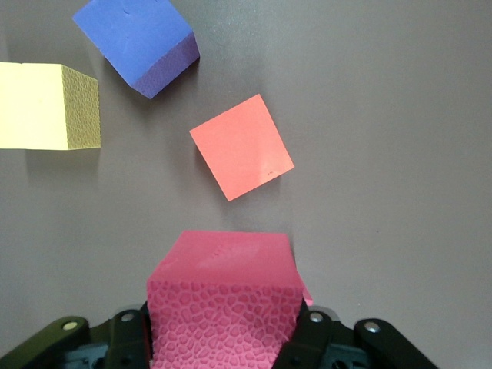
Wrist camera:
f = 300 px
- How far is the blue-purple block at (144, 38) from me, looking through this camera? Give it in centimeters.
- roughly 21.0 cm
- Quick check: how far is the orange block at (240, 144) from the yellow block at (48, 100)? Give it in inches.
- roughly 5.5 in
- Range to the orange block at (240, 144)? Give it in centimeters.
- roughly 22.6 cm
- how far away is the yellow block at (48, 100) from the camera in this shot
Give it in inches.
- roughly 8.3 in
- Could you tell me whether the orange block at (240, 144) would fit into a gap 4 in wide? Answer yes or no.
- yes
